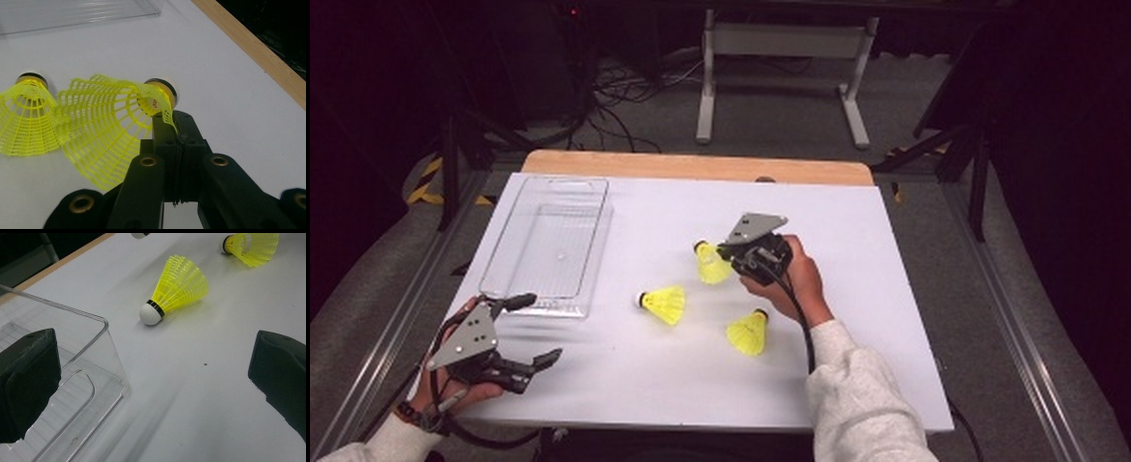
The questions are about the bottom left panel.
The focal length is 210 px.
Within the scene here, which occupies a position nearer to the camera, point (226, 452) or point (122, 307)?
point (226, 452)

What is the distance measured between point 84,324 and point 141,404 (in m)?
0.08

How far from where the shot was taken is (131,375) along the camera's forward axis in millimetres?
208

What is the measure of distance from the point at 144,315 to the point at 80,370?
0.13 m

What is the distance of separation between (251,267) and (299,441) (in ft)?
0.82

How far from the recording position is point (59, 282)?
39.6cm

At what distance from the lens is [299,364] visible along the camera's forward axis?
0.07 meters

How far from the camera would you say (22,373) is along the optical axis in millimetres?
65

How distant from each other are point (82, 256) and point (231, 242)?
1.069 feet

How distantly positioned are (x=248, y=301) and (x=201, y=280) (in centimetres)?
6.2

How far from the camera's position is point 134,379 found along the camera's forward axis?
0.669 feet

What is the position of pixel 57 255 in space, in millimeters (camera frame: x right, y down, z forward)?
(-789, -760, 1677)

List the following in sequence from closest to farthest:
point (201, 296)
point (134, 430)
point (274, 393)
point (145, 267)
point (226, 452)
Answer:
1. point (274, 393)
2. point (226, 452)
3. point (134, 430)
4. point (201, 296)
5. point (145, 267)

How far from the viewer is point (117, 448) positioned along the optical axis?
15.9 centimetres

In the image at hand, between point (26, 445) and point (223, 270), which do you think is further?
point (223, 270)

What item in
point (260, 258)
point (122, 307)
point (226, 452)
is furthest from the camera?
point (260, 258)

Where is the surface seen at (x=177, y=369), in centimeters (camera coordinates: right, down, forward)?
(2.3, 2.1, 20.4)

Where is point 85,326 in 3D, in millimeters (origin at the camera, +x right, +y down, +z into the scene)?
(-56, -18, 170)

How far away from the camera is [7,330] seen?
0.30 m

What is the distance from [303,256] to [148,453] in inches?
13.36

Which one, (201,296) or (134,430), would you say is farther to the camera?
(201,296)

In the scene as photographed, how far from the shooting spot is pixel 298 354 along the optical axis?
7.2 centimetres

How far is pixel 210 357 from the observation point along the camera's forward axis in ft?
0.68
